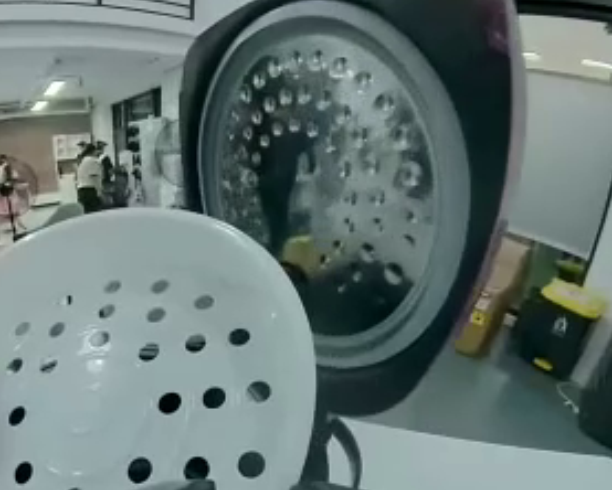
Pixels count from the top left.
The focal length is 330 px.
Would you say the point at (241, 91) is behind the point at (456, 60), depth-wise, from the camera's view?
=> yes
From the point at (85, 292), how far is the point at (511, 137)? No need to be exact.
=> My estimate is 8 inches.
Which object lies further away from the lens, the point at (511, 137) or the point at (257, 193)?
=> The point at (257, 193) is more distant.
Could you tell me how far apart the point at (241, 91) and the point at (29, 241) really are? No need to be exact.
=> Estimated: 7 inches.
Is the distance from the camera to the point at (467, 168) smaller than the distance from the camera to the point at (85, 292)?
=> yes
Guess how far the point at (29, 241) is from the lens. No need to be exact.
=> 6 inches.
